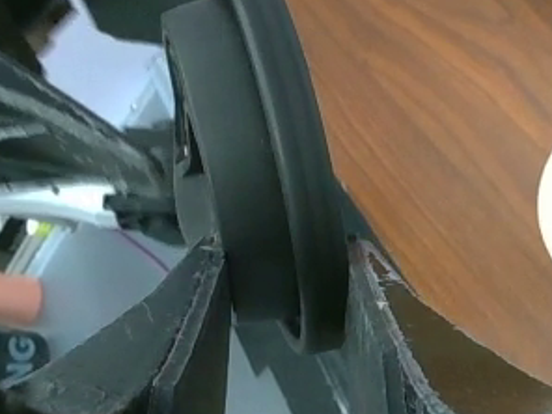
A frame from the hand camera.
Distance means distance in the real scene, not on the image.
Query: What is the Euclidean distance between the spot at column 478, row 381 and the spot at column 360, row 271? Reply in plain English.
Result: Straight-line distance, the spot at column 478, row 381 to the spot at column 360, row 271: 0.045 m.
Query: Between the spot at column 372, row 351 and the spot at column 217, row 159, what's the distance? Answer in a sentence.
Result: The vector from the spot at column 372, row 351 to the spot at column 217, row 159 has a length of 0.049 m.
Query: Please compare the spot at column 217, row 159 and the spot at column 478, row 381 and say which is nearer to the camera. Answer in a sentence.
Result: When the spot at column 217, row 159 and the spot at column 478, row 381 are compared by distance to the camera, the closer is the spot at column 478, row 381.
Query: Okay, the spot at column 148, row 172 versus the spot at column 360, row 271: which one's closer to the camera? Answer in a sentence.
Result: Comparing the spot at column 148, row 172 with the spot at column 360, row 271, the nearer to the camera is the spot at column 360, row 271.
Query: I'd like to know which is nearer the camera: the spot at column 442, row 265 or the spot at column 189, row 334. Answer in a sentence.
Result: Looking at the spot at column 442, row 265 and the spot at column 189, row 334, what sits nearer the lens is the spot at column 189, row 334.
